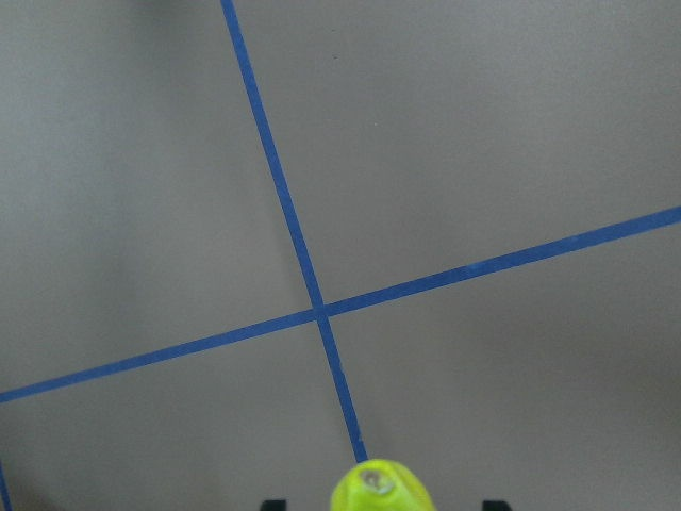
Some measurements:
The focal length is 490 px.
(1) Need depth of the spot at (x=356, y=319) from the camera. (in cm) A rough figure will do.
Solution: 41 cm, roughly.
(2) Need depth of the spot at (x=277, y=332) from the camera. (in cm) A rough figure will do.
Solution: 44 cm, roughly.
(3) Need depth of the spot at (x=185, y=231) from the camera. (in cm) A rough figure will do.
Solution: 46 cm, roughly.
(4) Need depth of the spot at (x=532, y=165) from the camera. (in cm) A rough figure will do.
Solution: 36 cm, roughly.
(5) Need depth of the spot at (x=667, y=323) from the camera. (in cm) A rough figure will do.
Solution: 33 cm, roughly.
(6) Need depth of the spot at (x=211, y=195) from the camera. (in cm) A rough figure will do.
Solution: 45 cm, roughly.
